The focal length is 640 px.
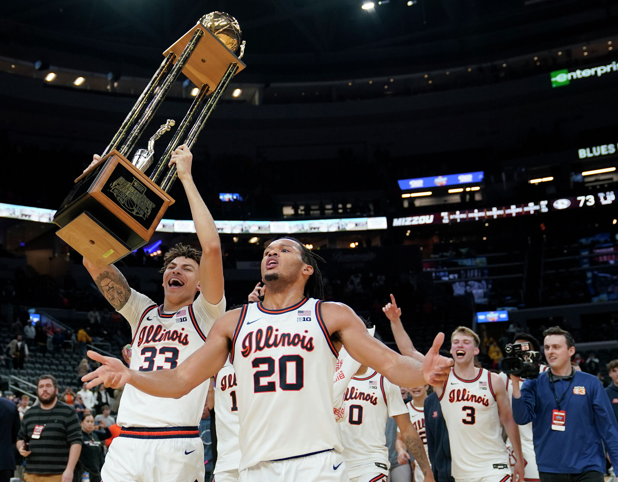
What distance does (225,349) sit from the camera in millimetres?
3518

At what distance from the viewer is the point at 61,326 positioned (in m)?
22.0

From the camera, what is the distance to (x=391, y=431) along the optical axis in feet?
24.9

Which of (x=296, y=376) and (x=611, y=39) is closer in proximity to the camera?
(x=296, y=376)

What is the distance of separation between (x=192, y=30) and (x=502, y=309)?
80.3 feet

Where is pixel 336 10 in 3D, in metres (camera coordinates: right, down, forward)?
(1.26, -10.65, 29.55)

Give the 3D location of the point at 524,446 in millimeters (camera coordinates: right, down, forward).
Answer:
(2351, 2244, 6988)

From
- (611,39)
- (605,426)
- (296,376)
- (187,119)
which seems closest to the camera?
(296,376)

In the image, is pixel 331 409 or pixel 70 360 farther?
pixel 70 360

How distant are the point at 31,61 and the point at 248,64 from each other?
1040 cm

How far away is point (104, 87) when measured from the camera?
96.7 ft

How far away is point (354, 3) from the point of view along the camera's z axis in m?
27.0

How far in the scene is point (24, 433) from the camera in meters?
7.14

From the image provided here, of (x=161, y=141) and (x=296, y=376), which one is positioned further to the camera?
(x=161, y=141)

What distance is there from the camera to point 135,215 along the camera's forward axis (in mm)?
3621

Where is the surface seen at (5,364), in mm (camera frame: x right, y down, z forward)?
(-7943, 3228, 16734)

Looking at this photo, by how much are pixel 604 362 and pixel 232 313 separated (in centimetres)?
1970

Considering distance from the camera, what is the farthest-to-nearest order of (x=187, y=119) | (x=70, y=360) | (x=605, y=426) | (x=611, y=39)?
(x=611, y=39), (x=70, y=360), (x=605, y=426), (x=187, y=119)

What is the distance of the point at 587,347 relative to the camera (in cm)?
2292

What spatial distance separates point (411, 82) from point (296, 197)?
8044mm

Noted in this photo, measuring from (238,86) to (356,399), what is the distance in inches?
1073

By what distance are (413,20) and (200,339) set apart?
29.6 m

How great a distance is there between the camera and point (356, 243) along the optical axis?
32.7 m
